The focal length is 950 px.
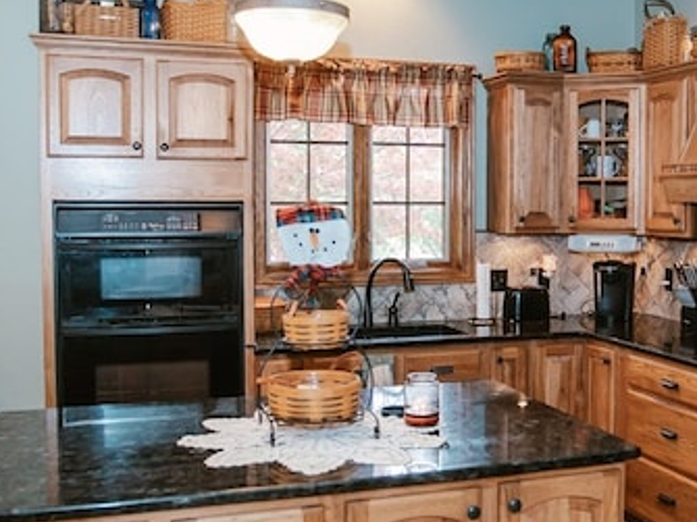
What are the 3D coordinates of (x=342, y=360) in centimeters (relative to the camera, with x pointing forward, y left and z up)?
(443, 2, -46)

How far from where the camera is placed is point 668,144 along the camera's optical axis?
4.59m

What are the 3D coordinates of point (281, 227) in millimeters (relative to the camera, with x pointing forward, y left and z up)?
(2498, 167, 86)

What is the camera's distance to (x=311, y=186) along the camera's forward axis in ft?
16.8

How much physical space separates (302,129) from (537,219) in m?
1.33

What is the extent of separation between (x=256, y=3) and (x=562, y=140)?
296 centimetres

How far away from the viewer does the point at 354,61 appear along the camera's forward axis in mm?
4974

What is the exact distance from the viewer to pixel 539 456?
239 centimetres

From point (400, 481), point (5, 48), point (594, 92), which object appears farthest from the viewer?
point (594, 92)

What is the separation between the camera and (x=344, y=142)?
514 centimetres

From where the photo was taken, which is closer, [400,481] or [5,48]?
[400,481]

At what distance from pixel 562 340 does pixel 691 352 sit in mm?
868

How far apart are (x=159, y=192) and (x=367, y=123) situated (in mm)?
1260

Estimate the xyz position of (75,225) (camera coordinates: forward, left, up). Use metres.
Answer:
(4.21, 1.14, 0.15)

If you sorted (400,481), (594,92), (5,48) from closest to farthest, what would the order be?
(400,481) < (5,48) < (594,92)

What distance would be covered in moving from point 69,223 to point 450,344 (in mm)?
1807

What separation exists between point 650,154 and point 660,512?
1.79 m

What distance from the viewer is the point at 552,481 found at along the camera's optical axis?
7.84ft

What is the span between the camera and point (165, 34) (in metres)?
4.37

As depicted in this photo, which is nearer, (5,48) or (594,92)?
(5,48)

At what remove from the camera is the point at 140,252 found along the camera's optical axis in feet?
13.9

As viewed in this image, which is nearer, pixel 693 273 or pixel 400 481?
pixel 400 481

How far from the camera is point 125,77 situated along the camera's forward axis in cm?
423
